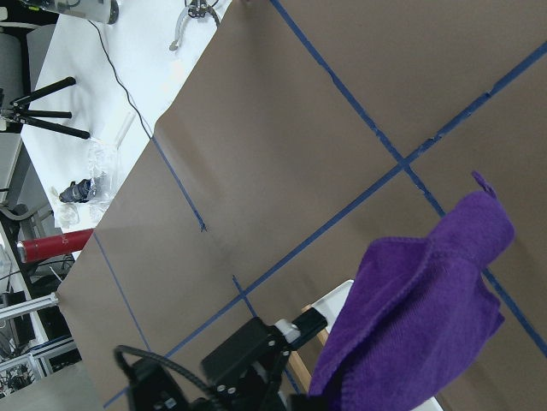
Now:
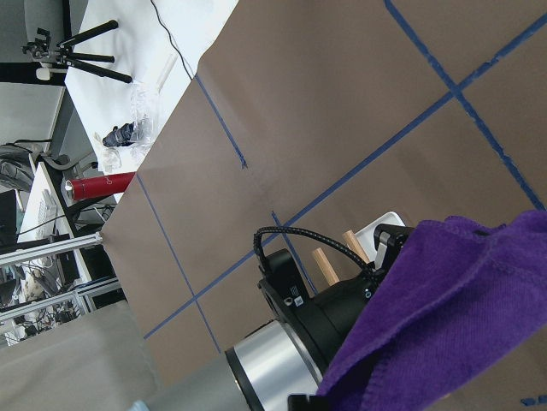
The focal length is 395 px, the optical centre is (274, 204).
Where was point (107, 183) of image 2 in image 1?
[62, 242]
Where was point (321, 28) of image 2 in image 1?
[274, 99]
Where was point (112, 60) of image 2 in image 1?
[69, 115]
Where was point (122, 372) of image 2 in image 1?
out of view
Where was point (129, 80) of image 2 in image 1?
[87, 135]
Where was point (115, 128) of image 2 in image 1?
[73, 183]
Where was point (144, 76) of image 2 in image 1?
[103, 132]
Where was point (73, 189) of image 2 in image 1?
[25, 250]
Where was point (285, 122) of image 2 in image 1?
[242, 187]
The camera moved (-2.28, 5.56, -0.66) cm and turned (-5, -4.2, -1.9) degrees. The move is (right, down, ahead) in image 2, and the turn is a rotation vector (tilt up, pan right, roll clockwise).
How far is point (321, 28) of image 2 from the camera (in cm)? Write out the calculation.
In image 1: (274, 99)
Lens distortion: small
Without the rotation = (274, 99) rotated by (5, 4.2, 1.9) degrees = (308, 61)
Shift in y = 61 − 28 = 33 px
Pixels from centre = 61 − 204 = -143 px
Depth = (focal length × move down − pixels from centre × move ahead) ÷ shift = (395 × 5.56 − (-143) × (-0.66)) ÷ 33 = (2196.2 − 94.38) ÷ 33 = 2101.82 ÷ 33 = 63.7 cm
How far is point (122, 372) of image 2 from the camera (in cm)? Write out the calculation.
In image 1: out of view, so can't triangulate
Depth by eye ≈ 165.4 cm
